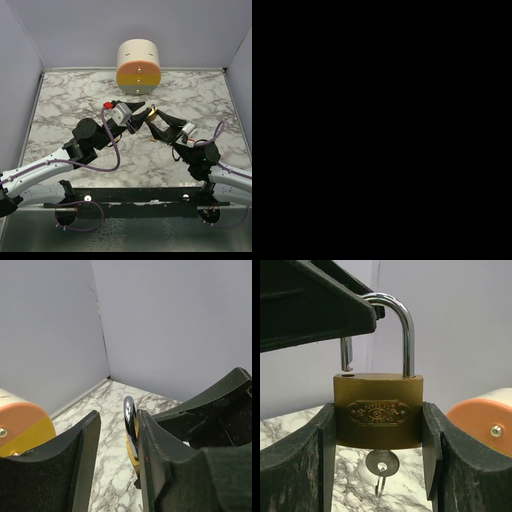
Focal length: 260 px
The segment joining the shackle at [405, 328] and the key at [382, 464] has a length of 8 cm.
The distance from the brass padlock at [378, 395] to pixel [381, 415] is 1 cm.
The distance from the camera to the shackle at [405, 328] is 13 cm.
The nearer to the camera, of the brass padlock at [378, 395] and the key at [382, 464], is the brass padlock.
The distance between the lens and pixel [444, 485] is 8 cm.
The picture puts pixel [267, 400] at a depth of 78 cm.
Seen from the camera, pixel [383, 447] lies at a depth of 14 cm.
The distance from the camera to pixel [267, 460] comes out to 7 cm.
